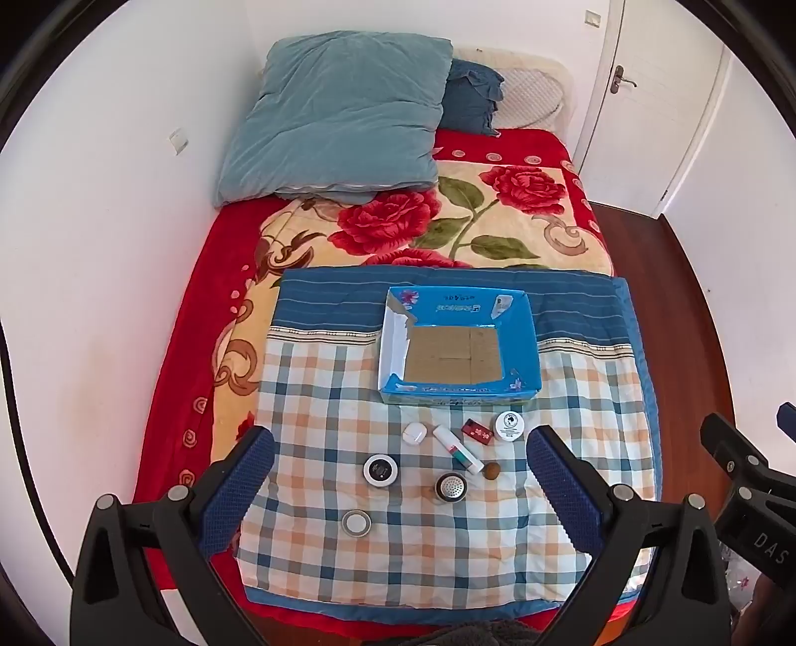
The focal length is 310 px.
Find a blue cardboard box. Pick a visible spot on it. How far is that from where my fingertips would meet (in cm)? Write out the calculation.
Where the fingertips would meet: pixel (399, 414), depth ≈ 13.1 cm
Blue cardboard box: pixel (451, 344), depth ≈ 72.4 cm
Ahead = object depth - fingertip depth = 72.4 - 13.1 = 59.3 cm
Right of the fingertips ≈ 12.5 cm
Down from the fingertips ≈ -1.4 cm
Straight-line distance = √(ahead² + right² + down²) = √(59.3² + 12.5² + (-1.4)²) = 60.6 cm
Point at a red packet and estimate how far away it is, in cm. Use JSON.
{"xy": [473, 429], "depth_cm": 60.4}
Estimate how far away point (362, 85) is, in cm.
85.4
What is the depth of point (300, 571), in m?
0.487
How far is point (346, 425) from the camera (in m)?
0.645
